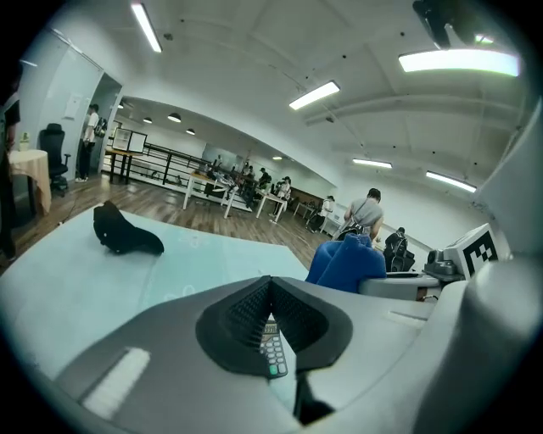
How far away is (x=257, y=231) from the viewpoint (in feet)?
9.29

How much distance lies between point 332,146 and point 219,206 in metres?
4.51

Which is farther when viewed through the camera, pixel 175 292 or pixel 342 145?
pixel 342 145

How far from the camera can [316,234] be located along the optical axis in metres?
4.68

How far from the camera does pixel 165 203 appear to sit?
2.21 meters

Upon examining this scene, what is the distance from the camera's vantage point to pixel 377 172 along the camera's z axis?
360.5cm

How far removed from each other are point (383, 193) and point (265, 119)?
456.0cm

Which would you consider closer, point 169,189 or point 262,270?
point 262,270

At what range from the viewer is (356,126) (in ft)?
8.57

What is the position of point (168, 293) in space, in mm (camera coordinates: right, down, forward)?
(-281, 220, 263)

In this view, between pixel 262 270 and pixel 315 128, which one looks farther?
pixel 315 128

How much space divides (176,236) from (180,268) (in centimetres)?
19.4

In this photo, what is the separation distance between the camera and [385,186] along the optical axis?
3522 mm

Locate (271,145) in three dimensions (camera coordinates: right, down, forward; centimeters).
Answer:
(1.7, -205.5, 352.6)

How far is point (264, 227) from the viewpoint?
10.693ft

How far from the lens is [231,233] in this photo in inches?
89.46

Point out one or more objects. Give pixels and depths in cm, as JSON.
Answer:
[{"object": "cloth", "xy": [346, 263], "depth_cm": 14.6}]

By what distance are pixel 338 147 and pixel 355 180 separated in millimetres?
1517
